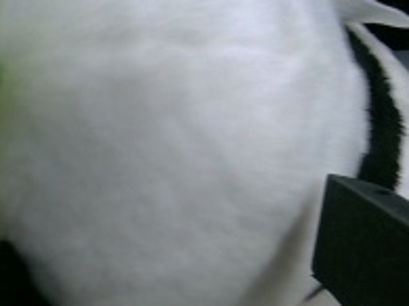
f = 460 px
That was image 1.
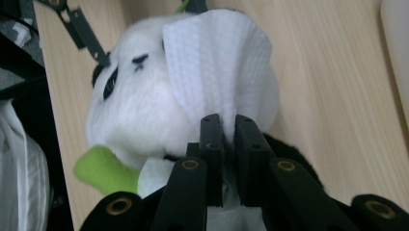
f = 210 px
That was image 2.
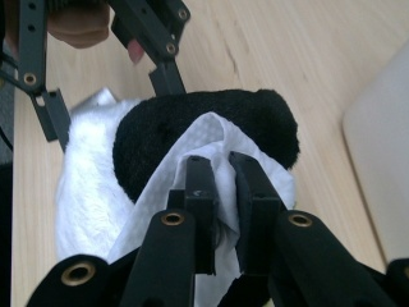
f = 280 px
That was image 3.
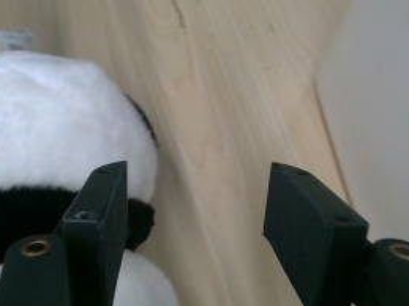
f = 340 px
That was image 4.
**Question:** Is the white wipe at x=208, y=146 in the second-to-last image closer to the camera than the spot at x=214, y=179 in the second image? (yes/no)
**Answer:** No.

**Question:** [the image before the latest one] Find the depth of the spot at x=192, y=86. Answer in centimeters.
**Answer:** 33.3 cm.

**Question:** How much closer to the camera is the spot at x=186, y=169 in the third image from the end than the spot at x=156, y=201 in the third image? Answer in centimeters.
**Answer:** 4.1 cm.

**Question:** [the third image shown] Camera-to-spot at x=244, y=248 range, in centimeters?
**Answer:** 7.9 cm.

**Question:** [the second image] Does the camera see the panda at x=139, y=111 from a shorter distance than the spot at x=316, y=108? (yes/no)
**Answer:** Yes.

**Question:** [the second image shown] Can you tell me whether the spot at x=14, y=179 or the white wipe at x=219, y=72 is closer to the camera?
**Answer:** The white wipe at x=219, y=72.

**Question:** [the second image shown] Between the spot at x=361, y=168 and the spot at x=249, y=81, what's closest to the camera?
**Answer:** The spot at x=249, y=81.

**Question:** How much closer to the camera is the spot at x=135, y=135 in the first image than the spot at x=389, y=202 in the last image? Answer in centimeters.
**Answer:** 12.6 cm.

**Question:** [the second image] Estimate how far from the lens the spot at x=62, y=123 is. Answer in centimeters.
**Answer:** 21.6 cm.

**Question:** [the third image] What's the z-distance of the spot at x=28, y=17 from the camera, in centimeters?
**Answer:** 12.9 cm.

